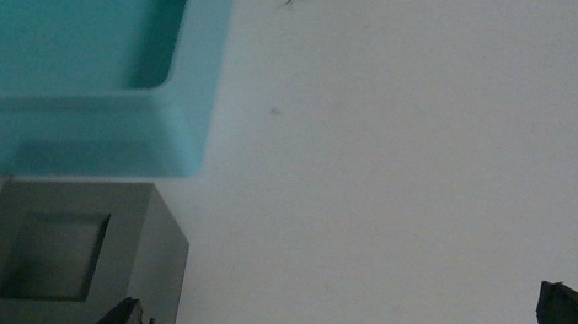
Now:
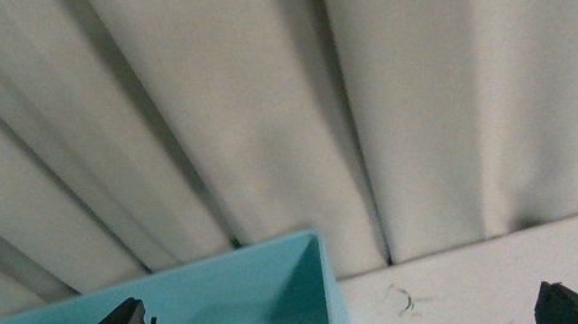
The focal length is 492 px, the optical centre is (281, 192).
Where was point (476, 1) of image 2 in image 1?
out of view
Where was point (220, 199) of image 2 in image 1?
out of view
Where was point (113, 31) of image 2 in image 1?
out of view
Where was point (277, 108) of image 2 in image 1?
out of view
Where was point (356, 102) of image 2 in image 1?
out of view
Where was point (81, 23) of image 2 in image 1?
out of view
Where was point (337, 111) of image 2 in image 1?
out of view
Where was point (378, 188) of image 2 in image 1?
out of view
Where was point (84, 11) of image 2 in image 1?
out of view
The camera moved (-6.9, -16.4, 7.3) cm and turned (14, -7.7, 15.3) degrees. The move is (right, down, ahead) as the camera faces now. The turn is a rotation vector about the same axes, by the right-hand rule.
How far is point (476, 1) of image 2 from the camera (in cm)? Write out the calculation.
Match in image 1: out of view, so can't triangulate
Depth by eye ≈ 24.3 cm
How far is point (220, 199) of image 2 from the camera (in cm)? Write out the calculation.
Match in image 1: out of view, so can't triangulate
Depth by eye ≈ 35.6 cm
